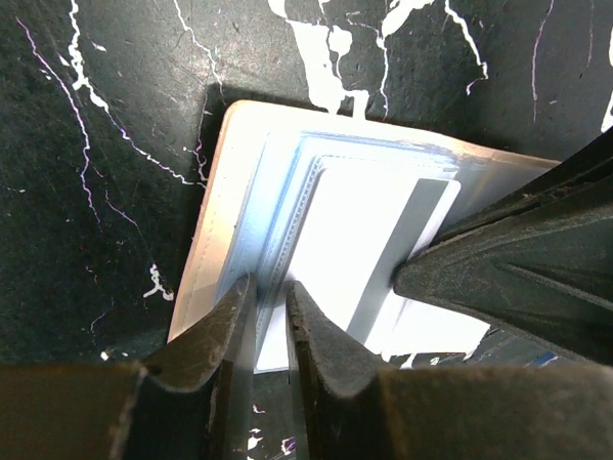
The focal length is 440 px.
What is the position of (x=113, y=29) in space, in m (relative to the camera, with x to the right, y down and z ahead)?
(-0.045, -0.046, 0.098)

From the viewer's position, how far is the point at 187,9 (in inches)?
4.09

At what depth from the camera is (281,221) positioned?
0.461 ft

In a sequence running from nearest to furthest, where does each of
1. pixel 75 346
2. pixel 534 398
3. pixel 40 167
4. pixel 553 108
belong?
pixel 534 398 → pixel 40 167 → pixel 75 346 → pixel 553 108

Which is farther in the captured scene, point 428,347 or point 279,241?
point 428,347

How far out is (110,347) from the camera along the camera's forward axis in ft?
0.464

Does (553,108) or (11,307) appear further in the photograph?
(553,108)

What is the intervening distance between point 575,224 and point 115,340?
0.474ft

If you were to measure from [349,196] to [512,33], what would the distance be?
0.268ft

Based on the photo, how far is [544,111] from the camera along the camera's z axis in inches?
7.32

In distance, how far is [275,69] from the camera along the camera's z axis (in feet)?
0.401

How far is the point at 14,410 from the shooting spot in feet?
0.097

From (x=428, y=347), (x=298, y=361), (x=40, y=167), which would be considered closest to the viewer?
(x=298, y=361)

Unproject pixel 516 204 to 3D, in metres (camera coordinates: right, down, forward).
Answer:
(0.069, -0.008, 0.150)

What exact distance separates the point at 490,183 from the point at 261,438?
0.501 feet

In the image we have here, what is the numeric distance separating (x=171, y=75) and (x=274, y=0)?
0.033m

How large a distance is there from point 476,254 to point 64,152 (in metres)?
0.127

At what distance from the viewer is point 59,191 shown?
0.110m

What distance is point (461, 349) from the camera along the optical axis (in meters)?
0.246

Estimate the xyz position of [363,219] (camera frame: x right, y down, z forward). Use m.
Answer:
(0.019, -0.003, 0.150)

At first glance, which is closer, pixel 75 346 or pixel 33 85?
pixel 33 85

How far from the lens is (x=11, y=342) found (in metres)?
0.124

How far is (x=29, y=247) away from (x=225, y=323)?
60 millimetres
